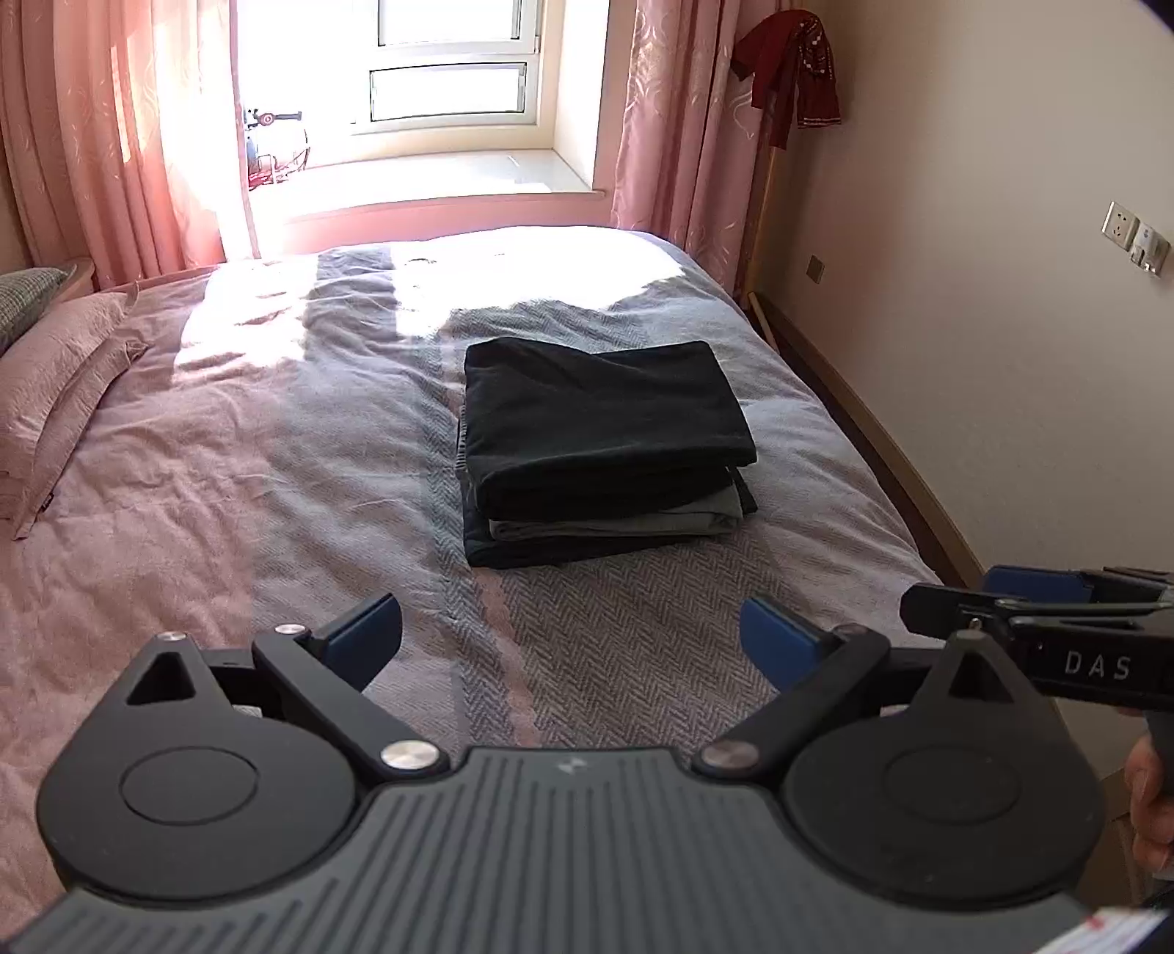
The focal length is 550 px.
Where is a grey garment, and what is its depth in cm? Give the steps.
Location: (715, 514)
Edge pixels: (521, 540), (741, 505)
Size in pixels = sqrt((741 - 521)^2 + (540 - 505)^2) = 223 px
Physical size: about 25.5 cm
Distance = focal length * physical size / size in pixels = 550 * 25.5 / 223 = 62.9 cm
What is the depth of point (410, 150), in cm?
213.3
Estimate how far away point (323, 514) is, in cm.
64.1
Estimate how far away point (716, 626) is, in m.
0.556
